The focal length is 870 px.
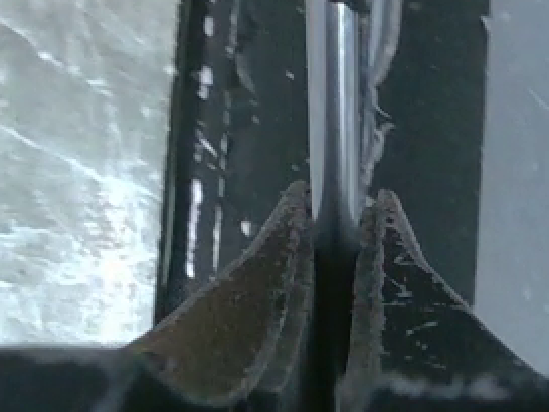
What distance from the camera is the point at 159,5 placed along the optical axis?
0.915ft

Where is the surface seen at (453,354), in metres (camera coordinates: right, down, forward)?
(0.017, 0.014, 0.081)

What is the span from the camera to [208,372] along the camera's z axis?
77mm

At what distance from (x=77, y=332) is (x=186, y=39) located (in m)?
0.097

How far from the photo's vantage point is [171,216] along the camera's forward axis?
28.8 centimetres

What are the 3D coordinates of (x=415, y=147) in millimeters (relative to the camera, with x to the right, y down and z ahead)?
(53, -22, 320)

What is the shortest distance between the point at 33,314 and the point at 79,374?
0.803 feet

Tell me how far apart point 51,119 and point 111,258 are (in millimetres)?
47

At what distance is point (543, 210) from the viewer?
35.4 cm

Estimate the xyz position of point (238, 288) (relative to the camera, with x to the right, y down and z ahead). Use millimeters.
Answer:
(-4, 9, 101)

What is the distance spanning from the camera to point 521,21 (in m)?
0.339

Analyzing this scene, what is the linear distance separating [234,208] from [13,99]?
0.256 ft

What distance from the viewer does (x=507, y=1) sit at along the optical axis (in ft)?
1.098

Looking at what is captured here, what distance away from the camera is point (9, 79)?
26.2 cm

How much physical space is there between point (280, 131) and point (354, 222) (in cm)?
19.1

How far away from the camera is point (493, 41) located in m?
0.334

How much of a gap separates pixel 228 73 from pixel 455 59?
0.092m

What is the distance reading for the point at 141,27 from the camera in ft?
0.909
